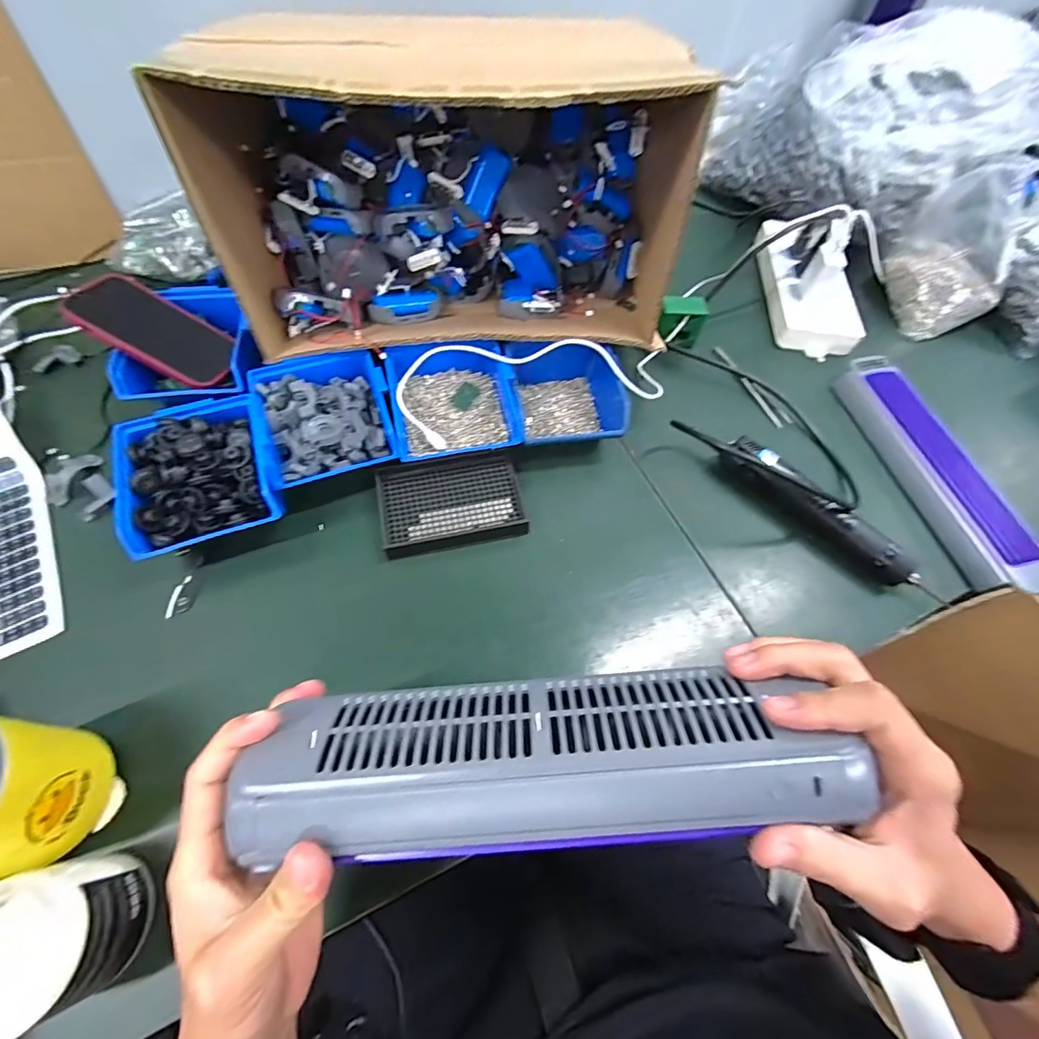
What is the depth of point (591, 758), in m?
0.21
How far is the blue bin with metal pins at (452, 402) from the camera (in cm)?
47.8
